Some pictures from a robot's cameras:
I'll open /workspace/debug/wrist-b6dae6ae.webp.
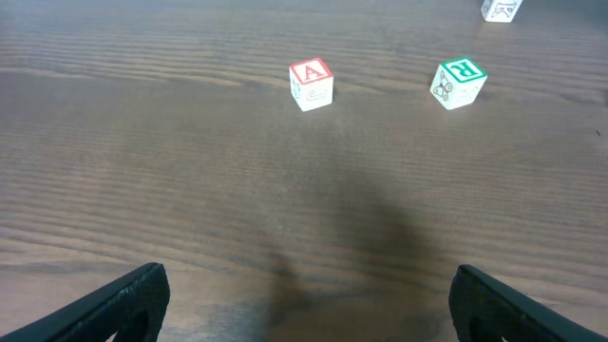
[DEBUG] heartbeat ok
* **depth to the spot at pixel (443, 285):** 7.4 inches
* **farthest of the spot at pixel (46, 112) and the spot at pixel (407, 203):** the spot at pixel (46, 112)
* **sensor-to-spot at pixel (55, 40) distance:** 13.7 inches
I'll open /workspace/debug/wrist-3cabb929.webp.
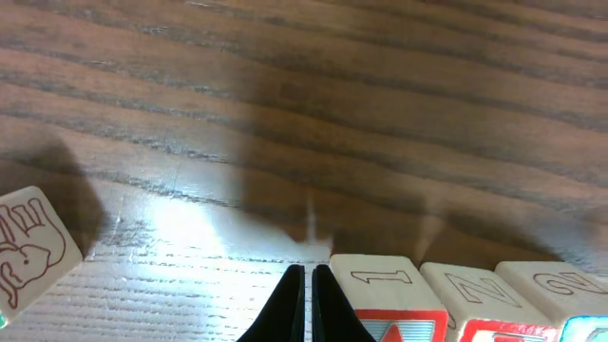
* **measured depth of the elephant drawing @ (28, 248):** 3.4 inches
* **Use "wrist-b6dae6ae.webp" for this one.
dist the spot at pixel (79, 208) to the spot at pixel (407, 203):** 9.4 inches
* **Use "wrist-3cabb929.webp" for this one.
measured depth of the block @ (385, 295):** 3.4 inches
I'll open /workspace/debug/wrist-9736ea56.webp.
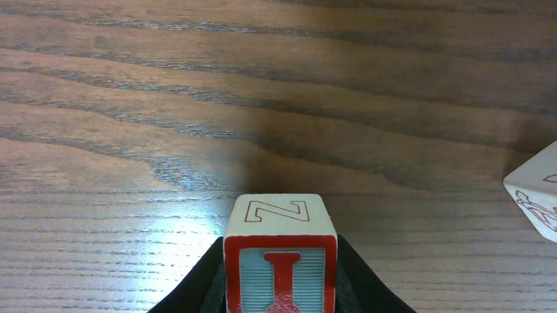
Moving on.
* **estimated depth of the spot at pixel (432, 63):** 4.2 inches
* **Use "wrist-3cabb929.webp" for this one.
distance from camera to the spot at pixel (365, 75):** 3.8 inches
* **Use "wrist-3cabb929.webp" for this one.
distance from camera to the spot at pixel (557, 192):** 4.4 inches
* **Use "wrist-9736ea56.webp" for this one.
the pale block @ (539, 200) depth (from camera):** 3.7 inches
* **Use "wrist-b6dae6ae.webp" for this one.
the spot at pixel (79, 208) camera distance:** 8.8 inches
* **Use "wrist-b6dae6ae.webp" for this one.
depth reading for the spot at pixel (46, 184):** 9.3 inches
